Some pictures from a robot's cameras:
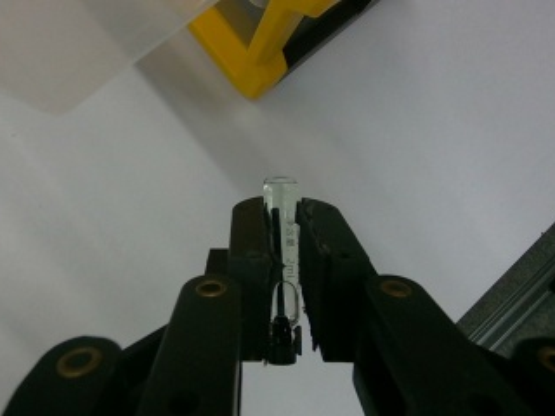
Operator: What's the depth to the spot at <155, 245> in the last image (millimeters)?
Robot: 223 mm
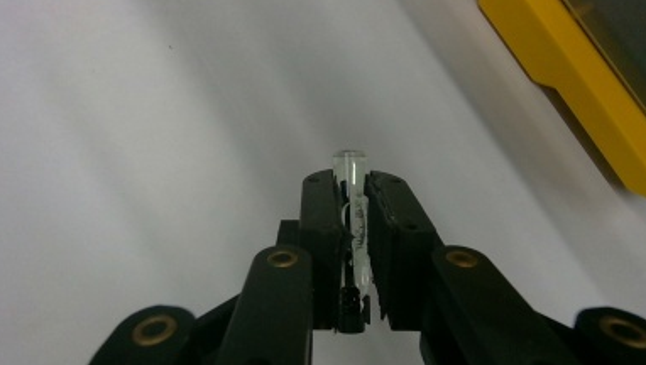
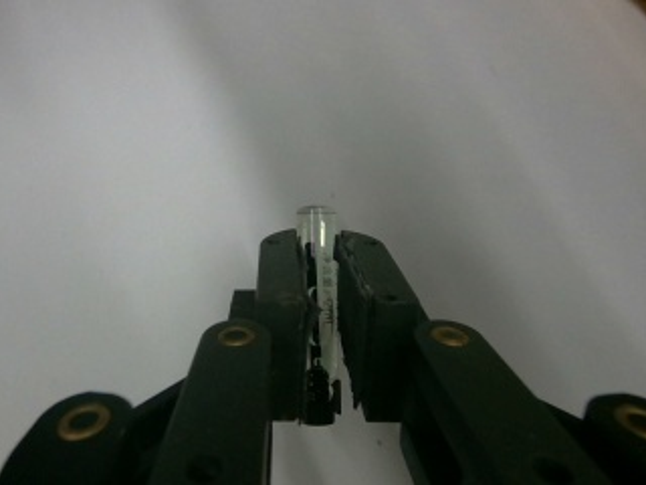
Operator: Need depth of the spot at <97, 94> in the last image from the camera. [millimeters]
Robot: 137 mm
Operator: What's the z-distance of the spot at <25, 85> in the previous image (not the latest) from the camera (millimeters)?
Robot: 144 mm
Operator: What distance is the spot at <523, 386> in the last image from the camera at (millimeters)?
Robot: 63 mm
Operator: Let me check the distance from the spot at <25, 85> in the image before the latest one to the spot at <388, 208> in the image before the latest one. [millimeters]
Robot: 152 mm
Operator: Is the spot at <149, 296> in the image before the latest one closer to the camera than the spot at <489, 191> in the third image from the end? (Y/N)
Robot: Y
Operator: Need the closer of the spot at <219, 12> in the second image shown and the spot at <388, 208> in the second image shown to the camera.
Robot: The spot at <388, 208> in the second image shown
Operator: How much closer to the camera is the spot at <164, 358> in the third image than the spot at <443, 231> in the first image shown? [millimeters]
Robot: 151 mm
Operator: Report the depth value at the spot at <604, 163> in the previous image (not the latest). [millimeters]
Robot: 184 mm
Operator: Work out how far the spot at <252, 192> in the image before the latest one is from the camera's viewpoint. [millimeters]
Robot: 152 mm
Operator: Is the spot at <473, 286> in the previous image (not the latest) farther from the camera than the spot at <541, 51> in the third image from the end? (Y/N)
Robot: N
